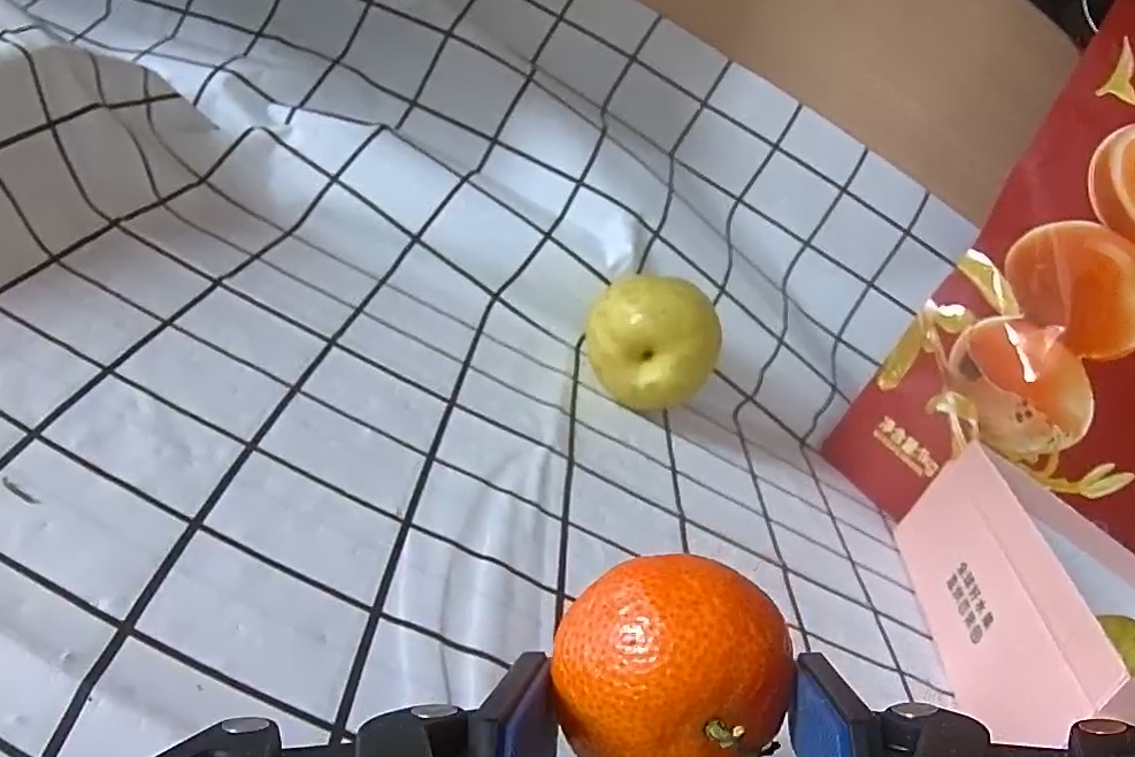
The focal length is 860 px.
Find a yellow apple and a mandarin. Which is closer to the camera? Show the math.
Yellow apple: pixel (653, 329), depth ≈ 35.9 cm
Mandarin: pixel (673, 657), depth ≈ 12.5 cm
Depths: 12.5 < 35.9
Closer to the camera: mandarin
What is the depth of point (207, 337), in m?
0.237
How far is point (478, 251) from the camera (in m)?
0.379
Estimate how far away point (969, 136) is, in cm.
46.9
